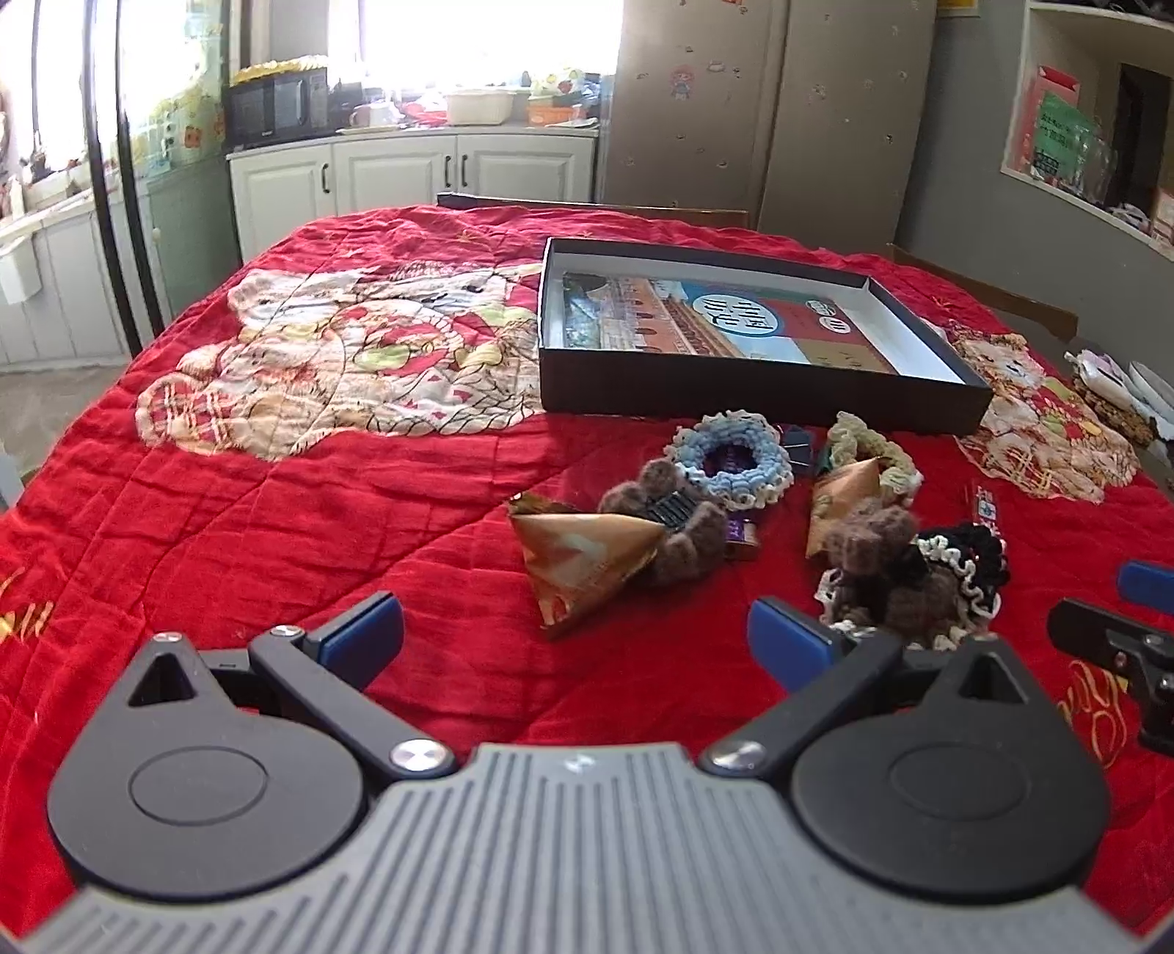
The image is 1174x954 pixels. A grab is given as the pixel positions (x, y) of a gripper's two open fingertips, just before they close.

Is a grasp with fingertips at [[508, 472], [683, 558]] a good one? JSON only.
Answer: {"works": false, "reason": "finger_hits_object"}

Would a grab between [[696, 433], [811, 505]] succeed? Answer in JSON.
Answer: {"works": false, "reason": "off_balance"}

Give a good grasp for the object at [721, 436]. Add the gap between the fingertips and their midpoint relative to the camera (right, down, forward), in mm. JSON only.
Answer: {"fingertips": [[610, 481], [771, 578]], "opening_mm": 87, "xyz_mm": [46, 27, 236]}

